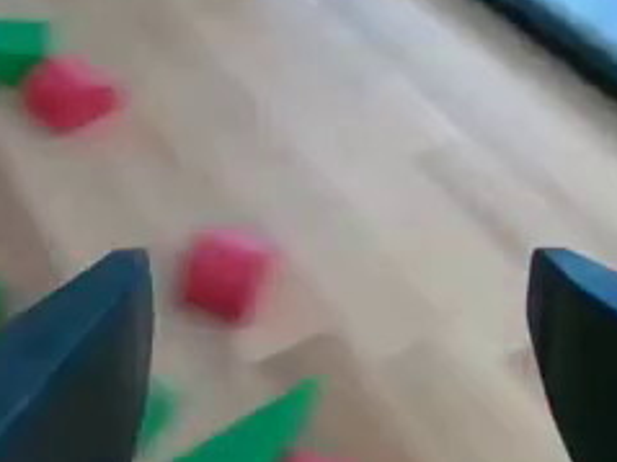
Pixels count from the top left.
After a quarter turn clockwise of the image, which of the small red block @ (68, 94) or the rounded red block @ (231, 254) lies closer to the right edge?
Answer:
the small red block
From the camera's view, which of left or right makes the statement 'the small red block @ (68, 94) lies to the ___ of the rounded red block @ (231, 254)' untrue?
Answer:
right
For the small red block @ (68, 94) to have a larger x coordinate than the rounded red block @ (231, 254), which way must the x-axis increase across the image: right or left?
Answer:
left
